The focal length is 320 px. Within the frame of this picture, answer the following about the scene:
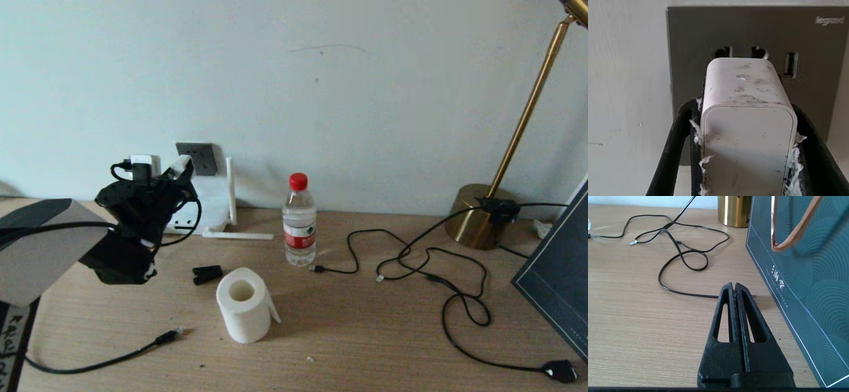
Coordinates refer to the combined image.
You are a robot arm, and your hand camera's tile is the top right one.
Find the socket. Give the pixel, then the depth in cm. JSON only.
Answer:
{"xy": [824, 70], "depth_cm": 16.1}

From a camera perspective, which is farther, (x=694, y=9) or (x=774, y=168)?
(x=694, y=9)

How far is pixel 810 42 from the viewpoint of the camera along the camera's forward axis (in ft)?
0.509

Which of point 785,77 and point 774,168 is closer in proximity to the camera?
point 774,168

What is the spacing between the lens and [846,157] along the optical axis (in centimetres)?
19.1

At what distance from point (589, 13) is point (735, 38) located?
72 mm

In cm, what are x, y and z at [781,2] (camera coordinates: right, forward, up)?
(3.0, 15.5, 4.5)

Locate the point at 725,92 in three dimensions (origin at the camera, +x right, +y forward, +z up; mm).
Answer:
(2, 102, 2)

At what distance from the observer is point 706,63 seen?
158 millimetres

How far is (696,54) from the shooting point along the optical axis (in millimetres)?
156

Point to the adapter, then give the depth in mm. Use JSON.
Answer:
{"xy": [747, 148], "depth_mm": 98}

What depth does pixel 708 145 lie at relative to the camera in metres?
0.098

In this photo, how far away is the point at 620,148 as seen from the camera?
184 mm

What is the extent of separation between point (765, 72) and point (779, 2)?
0.052 meters

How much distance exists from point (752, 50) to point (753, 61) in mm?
28

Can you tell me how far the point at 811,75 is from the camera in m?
0.162

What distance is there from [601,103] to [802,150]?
0.391 ft

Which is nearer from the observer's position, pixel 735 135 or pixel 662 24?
pixel 735 135

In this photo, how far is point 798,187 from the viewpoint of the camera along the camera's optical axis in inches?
3.52
